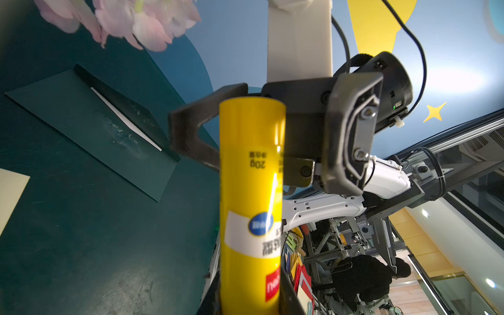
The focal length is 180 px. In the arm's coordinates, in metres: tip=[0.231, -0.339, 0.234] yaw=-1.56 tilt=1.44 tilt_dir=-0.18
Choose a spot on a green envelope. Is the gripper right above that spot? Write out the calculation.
Green envelope: pixel (60, 99)
Going straight down, the gripper lands: below the picture
Gap right in the picture ≈ -0.163 m
Gap up in the picture ≈ 0.216 m
Picture right, in the arm's axes = (cos(yaw), sin(yaw)) = (cos(-1.56), sin(-1.56)) = (0.011, -1.000)
Picture up, in the arm's axes = (-sin(yaw), cos(yaw)) = (1.000, 0.011)
Move = gap right × picture right + gap up × picture up = -0.163 × (0.011, -1.000) + 0.216 × (1.000, 0.011) = (0.214, 0.165) m
Target = tip + move = (0.231, -0.339) + (0.214, 0.165) = (0.445, -0.174) m
Distance to move = √(0.214² + 0.165²) = 0.270 m
Lined up (within 0.02 m)? 0.270 ≥ 0.02, so no
